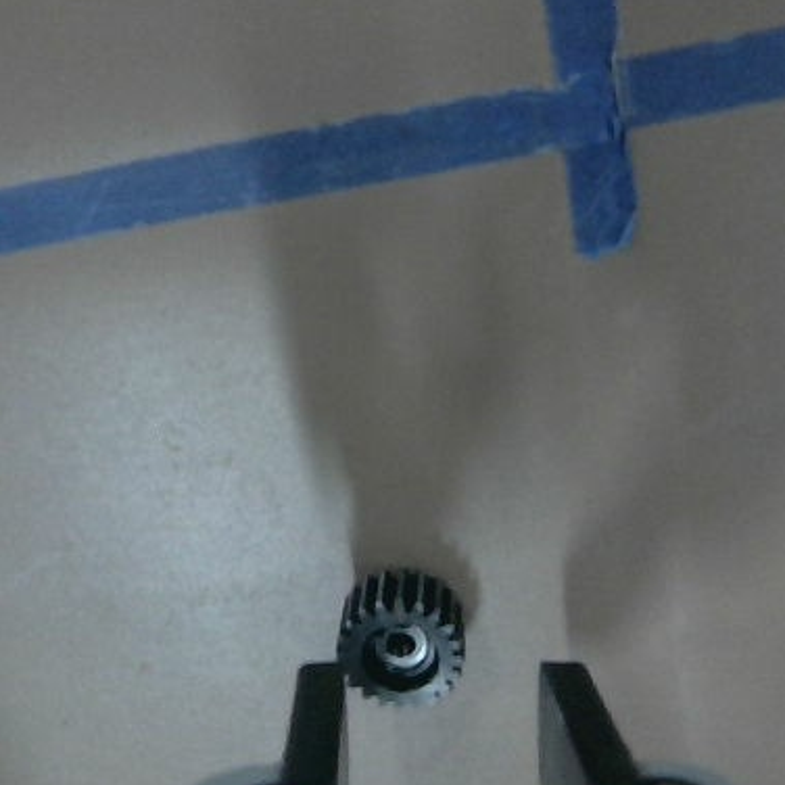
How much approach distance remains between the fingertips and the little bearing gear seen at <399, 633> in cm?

0.6 cm

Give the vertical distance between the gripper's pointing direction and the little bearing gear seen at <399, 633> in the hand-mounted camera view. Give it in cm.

Up 1.3 cm

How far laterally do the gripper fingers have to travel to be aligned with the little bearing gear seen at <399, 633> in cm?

Left 0.7 cm

